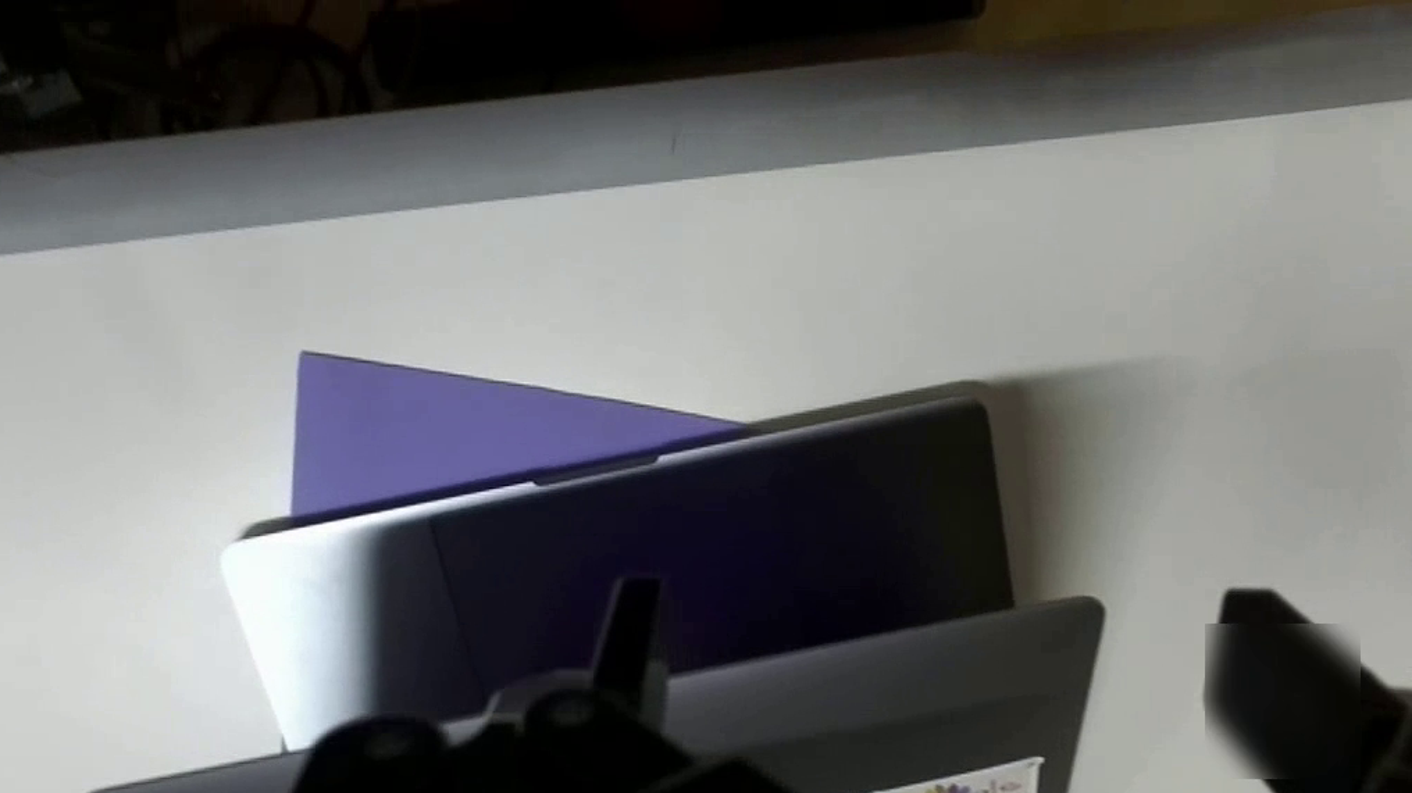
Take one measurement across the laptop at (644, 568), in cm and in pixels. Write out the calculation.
Real size ≈ 30.4 cm
Endpoints: (250, 647), (998, 498)
Size in pixels = √((998 − 250)² + (647 − 498)²) = 763 px
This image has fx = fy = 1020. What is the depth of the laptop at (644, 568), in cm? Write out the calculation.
Depth = focal length × real size / size in pixels = 1020 × 30.4 / 763 = 40.6 cm
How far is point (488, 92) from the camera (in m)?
1.04
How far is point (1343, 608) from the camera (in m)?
0.43
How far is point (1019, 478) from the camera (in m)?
0.41
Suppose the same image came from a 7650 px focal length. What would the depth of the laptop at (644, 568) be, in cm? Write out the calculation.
Depth = focal length × real size / size in pixels = 7650 × 30.4 / 763 = 304.8 cm
